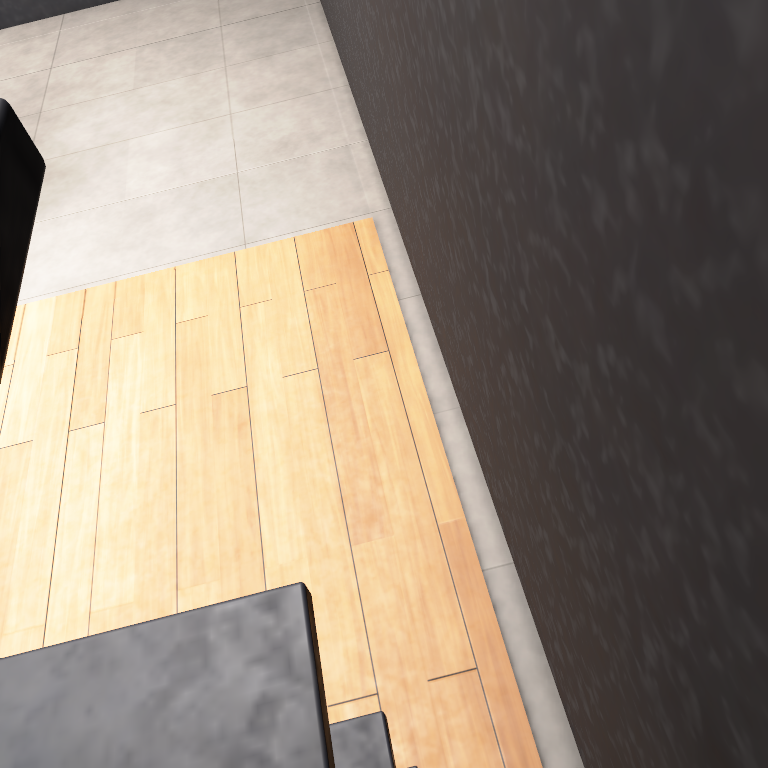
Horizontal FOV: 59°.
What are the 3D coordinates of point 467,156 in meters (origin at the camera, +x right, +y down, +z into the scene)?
(0.155, -0.421, 1.265)

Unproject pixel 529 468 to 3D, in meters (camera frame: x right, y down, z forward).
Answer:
(0.304, 0.176, 1.427)

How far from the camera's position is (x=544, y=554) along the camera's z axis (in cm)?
150.4

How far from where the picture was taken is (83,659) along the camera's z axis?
2.113 ft

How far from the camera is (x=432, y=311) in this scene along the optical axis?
2.539 meters

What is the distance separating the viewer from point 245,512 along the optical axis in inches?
89.43

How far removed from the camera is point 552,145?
2.603ft

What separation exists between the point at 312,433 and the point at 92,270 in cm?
154.4

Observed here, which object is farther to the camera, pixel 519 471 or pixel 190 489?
pixel 190 489

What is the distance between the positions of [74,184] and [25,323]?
3.488ft

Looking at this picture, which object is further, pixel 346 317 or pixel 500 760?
pixel 346 317

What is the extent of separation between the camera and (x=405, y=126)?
6.569 ft

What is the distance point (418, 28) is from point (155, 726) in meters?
1.358

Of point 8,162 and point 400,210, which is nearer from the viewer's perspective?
point 8,162

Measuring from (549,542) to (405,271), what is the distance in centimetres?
170.8

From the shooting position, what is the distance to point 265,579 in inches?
83.22

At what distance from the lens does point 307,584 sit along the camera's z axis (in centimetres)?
208.4

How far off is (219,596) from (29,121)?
355.5 centimetres

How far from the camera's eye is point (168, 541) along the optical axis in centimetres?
224.7

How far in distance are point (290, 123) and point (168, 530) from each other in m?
2.446

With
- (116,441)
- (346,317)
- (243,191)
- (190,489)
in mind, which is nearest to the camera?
(190,489)

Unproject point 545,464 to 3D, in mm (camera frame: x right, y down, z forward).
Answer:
(298, 149, 1263)

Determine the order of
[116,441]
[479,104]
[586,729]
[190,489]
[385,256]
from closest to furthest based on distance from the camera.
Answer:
[479,104] < [586,729] < [190,489] < [116,441] < [385,256]
